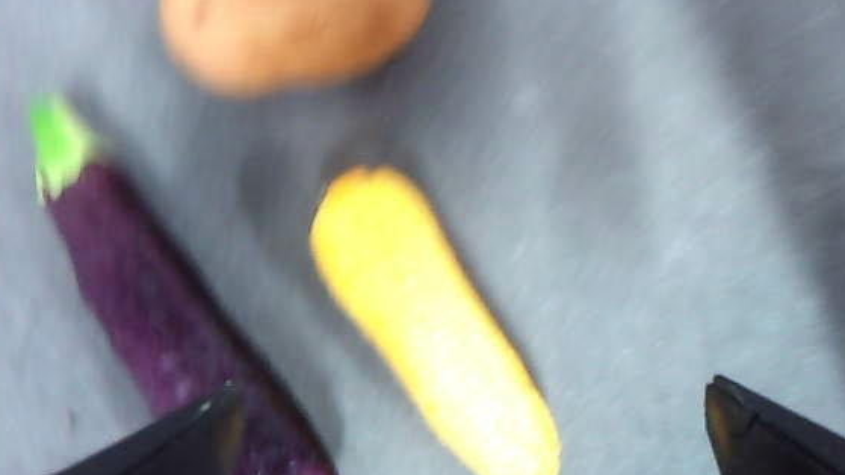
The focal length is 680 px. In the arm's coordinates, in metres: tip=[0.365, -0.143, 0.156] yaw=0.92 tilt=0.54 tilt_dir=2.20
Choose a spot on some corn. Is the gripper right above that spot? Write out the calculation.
Corn: at (433, 330)
Going straight down, the gripper lands at: (427, 390)
Gap right in the image ≈ 0.001 m
Gap up in the image ≈ 0.020 m
Image right, in the arm's axes = (cos(yaw), sin(yaw)) = (cos(0.92), sin(0.92)) = (0.606, 0.796)
Image up, in the arm's axes = (-sin(yaw), cos(yaw)) = (-0.796, 0.606)
Move = gap right * image right + gap up * image up = 0.001 * (0.606, 0.796) + 0.020 * (-0.796, 0.606) = (-0.015, 0.013) m
New position = tip + move = (0.365, -0.143) + (-0.015, 0.013) = (0.350, -0.130) m
Length of the move = sqrt((-0.015)^2 + 0.013^2) = 0.01985 m
Lined up (within 0.02 m)? 0.01985 < 0.02, so yes
